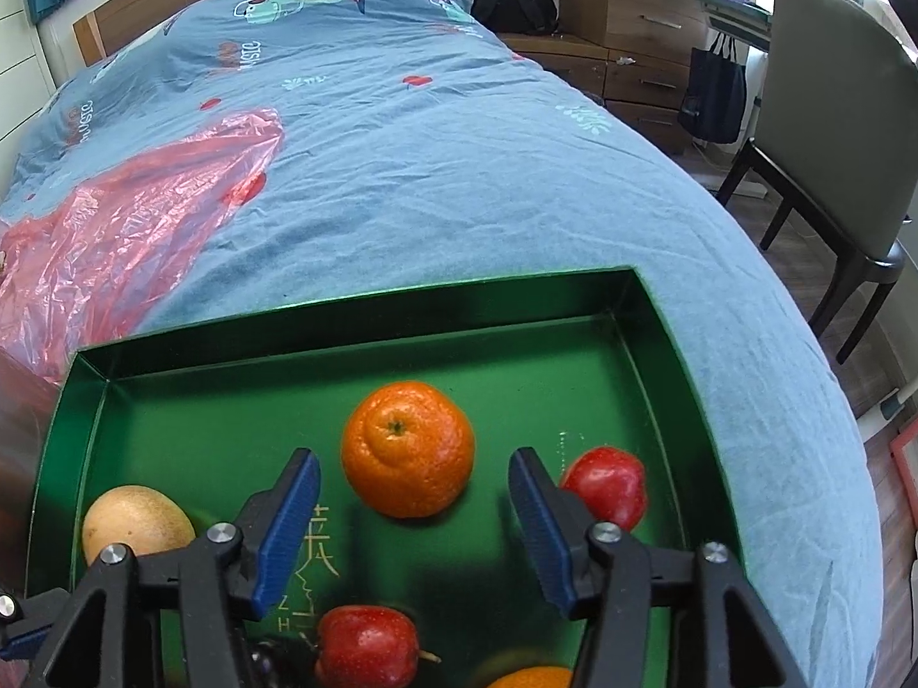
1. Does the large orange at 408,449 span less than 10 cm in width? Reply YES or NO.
YES
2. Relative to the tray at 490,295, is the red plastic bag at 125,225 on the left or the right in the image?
left
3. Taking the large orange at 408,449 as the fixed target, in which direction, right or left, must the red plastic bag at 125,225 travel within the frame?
right
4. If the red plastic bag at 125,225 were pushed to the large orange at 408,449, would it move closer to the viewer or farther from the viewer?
closer
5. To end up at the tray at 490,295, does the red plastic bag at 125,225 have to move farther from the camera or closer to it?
closer
